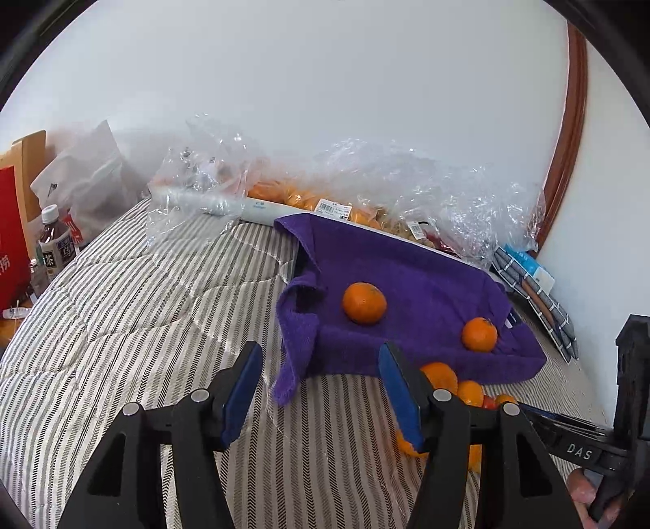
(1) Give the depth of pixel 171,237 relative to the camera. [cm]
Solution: It's about 26.3 cm away.
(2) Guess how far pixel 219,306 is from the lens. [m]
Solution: Around 0.203 m.
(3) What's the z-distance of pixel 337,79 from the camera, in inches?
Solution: Close to 13.8 in.
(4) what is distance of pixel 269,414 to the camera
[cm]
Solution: Approximately 14.1 cm.
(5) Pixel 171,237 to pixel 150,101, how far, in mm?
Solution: They're about 360 mm apart.
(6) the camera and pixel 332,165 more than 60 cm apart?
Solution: nope
